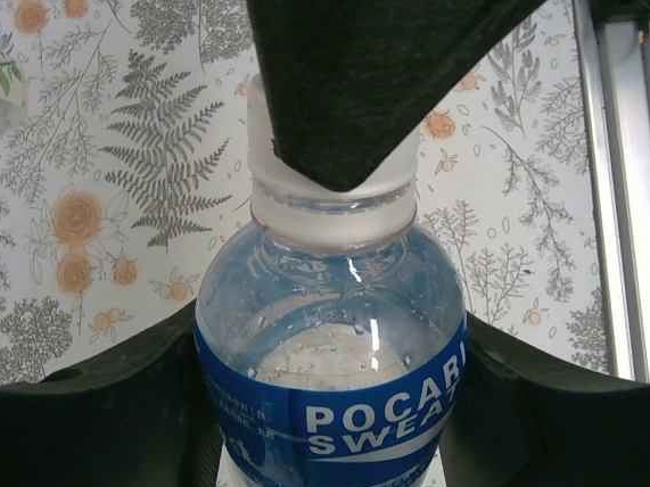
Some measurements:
distance from the blue label seen at (331, 427) to pixel (208, 140) in centimetres? Answer in JSON.
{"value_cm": 28.9}

When you look at this picture and think about how far things are from the camera, which would you say is nearer, the blue label seen at (331, 427) or pixel (208, 140)? Answer in JSON.
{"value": "blue label seen at (331, 427)"}

Is pixel (592, 104) out past 60cm from the camera? Answer in JSON.
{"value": false}

Quick sanity check: pixel (166, 438) more than 20cm out from the camera? Answer in JSON.
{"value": false}

Quick one: depth of pixel (148, 426) in centimetres? Answer in JSON.
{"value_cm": 7.6}

Where along the depth axis is pixel (417, 120), counting from the camera in centimetres? Answer in JSON.
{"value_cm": 6.6}

Depth estimate for pixel (485, 451), please. I need it in centimetres. Answer in JSON.
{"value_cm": 8.9}

